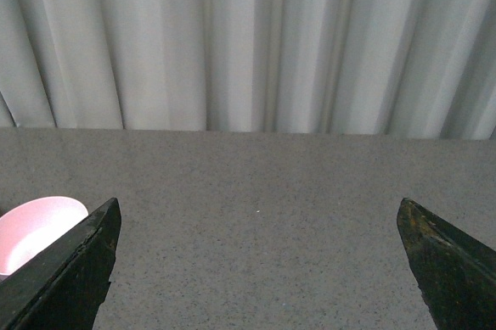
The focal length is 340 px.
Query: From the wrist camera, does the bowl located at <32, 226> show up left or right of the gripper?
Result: Should be left.
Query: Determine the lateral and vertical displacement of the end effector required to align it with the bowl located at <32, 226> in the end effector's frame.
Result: Move 26.5 centimetres to the left and 26.6 centimetres down.
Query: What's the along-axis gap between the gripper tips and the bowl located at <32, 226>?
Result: 24.7 centimetres ahead.
